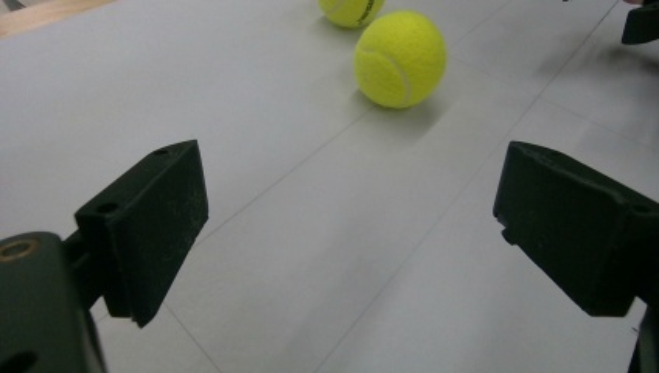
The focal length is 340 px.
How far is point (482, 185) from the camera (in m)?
0.221
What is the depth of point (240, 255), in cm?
18.1
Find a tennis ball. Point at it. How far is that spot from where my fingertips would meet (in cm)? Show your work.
Where the fingertips would meet: pixel (344, 171), depth ≈ 10.8 cm
Tennis ball: pixel (401, 47), depth ≈ 21.7 cm
Forward = object depth − fingertip depth = 21.7 − 10.8 = 10.9 cm
Right of the fingertips ≈ 4.2 cm
Down from the fingertips ≈ -8.5 cm
Distance = √(forward² + right² + down²) = √(10.9² + 4.2² + (-8.5)²) = 14.4 cm
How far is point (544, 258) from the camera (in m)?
0.080
